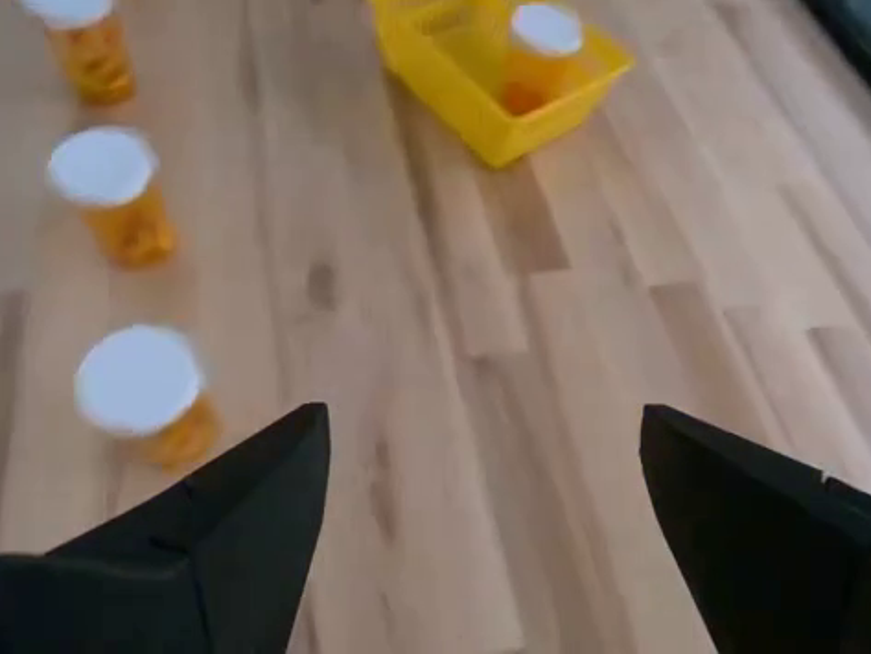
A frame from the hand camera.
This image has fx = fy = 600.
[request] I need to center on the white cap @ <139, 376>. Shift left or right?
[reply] left
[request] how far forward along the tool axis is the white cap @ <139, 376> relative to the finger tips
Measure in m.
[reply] 0.125 meters
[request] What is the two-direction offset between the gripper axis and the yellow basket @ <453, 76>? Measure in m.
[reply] 0.002 meters to the left, then 0.070 meters up
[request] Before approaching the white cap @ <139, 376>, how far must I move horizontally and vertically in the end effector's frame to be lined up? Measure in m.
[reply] 0.135 meters to the left, then 0.051 meters down
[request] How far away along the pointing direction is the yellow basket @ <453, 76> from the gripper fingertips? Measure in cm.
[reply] 31.8 centimeters
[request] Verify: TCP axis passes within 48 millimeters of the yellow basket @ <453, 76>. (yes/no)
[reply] no
